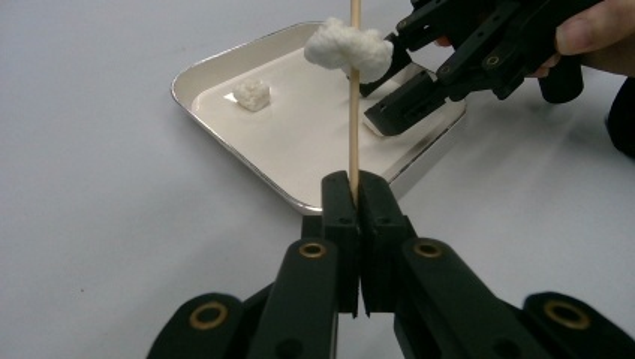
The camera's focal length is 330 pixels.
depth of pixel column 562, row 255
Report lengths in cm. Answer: Approximately 16 centimetres.
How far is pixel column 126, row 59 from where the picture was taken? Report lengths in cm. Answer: 24 centimetres, roughly.
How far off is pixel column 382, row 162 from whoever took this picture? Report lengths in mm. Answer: Around 193 millimetres.
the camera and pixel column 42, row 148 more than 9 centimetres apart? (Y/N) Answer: Y
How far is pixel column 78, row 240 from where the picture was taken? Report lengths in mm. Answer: 148 millimetres, roughly.
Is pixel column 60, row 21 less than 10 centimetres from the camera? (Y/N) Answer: N
